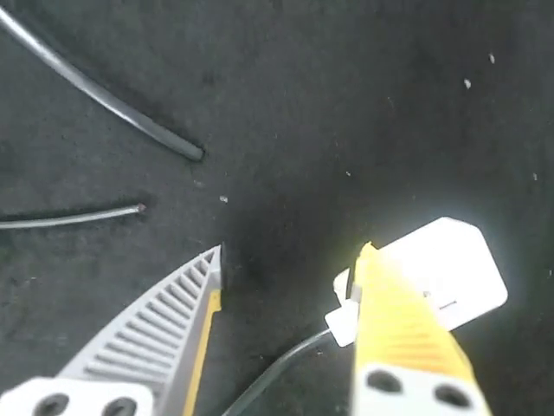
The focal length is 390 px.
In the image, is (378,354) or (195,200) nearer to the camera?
(378,354)

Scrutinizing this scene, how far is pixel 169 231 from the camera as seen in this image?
0.450 ft

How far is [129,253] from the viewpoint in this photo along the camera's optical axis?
0.137 m

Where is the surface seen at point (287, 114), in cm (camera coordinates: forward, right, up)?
(13.8, 0.7, 3.1)

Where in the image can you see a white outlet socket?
(460,269)

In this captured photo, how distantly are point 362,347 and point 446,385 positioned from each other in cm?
1.8

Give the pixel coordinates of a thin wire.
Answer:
(69, 220)

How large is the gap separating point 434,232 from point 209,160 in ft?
0.257

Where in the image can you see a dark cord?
(269,378)

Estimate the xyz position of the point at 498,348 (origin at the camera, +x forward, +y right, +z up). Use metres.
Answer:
(0.152, 0.089, -0.056)

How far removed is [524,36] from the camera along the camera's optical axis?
147 mm

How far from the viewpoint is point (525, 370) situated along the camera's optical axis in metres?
0.154

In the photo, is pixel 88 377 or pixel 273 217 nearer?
pixel 88 377

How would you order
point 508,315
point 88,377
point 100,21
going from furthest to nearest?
point 508,315 → point 100,21 → point 88,377

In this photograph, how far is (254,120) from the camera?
13.7 cm

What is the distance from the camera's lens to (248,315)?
5.59 inches

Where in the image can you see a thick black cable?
[112,107]

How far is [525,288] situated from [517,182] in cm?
4.1

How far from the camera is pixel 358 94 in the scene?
0.140m

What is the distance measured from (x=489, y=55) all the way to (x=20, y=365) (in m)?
0.202

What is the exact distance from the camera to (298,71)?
137mm

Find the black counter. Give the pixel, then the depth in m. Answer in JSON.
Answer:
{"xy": [347, 104], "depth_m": 0.140}
